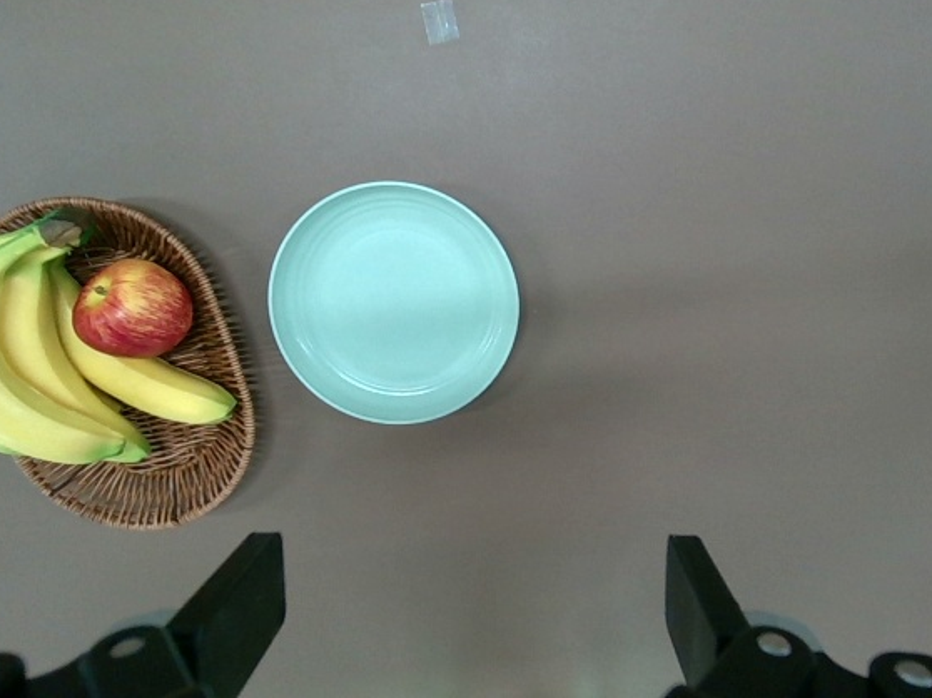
Which side should the gripper move toward to increase its distance from the red-yellow apple?
Right.
To line up with the mint-green plate @ (391, 288), should the gripper slide right or left?
Left.
